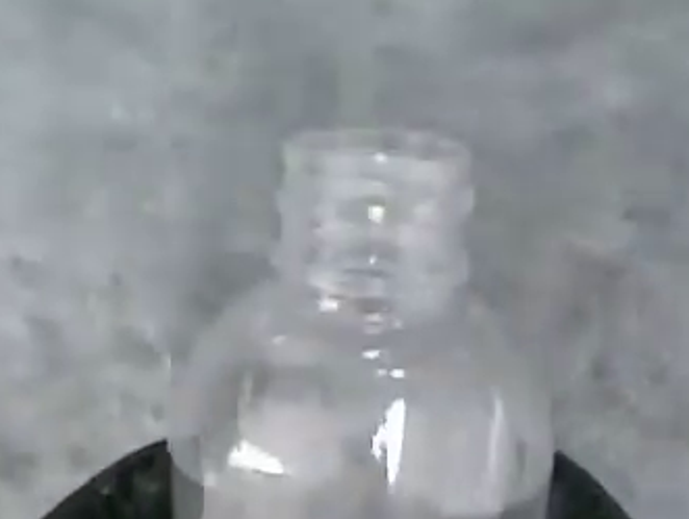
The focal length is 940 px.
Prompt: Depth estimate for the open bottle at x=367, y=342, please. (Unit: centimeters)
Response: 11.2 cm

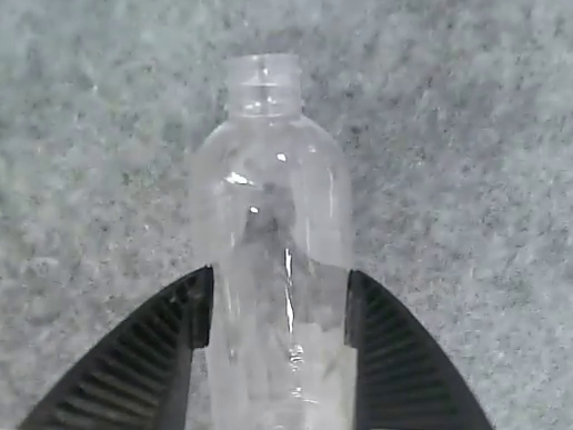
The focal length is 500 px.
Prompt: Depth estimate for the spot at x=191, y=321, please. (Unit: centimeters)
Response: 11.5 cm

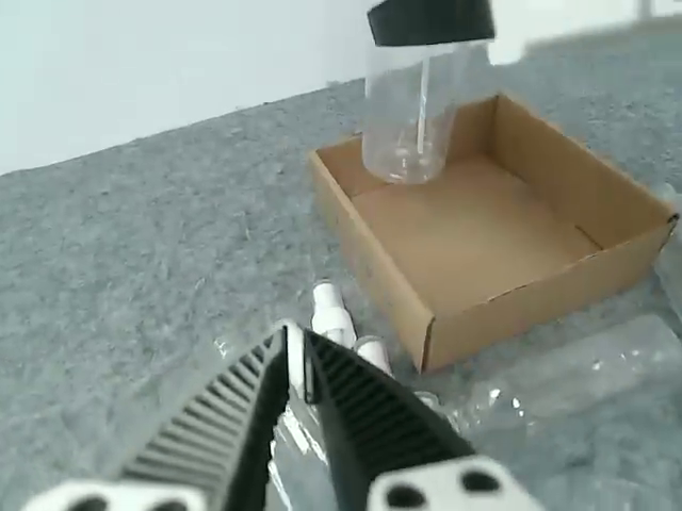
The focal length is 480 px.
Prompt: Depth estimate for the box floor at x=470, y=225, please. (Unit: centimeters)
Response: 36.1 cm

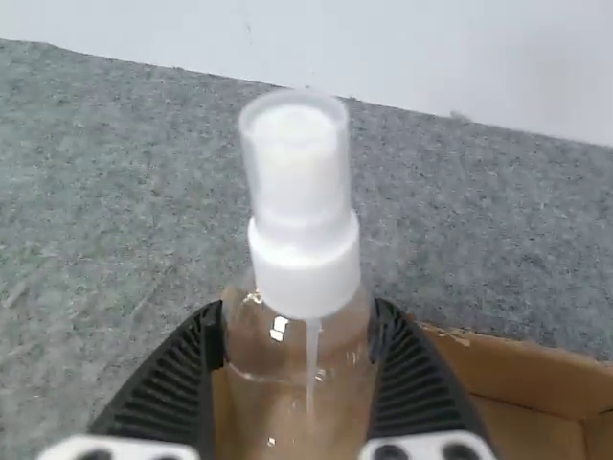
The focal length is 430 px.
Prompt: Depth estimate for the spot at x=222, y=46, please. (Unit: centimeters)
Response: 39.7 cm

